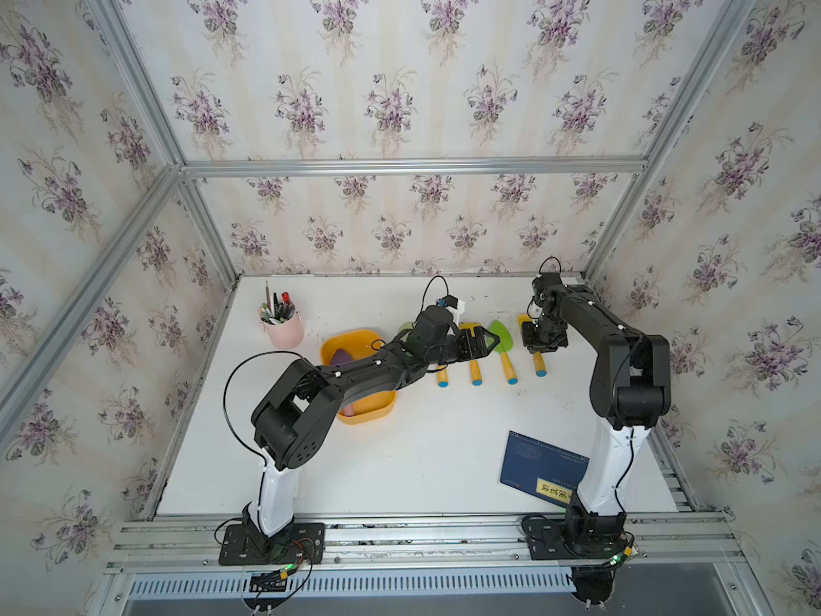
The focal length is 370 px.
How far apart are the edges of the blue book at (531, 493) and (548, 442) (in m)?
0.123
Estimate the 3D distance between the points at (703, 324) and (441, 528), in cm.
74.5
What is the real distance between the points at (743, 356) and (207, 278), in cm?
135.0
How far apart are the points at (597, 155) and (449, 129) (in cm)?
39.7
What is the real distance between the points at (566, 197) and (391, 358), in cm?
75.7
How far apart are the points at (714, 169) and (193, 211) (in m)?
1.266
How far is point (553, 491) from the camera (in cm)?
80.5
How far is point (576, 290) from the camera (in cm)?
74.7
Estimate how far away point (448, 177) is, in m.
1.026
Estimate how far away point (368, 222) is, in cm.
111.8
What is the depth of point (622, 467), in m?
0.603
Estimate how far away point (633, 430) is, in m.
0.572
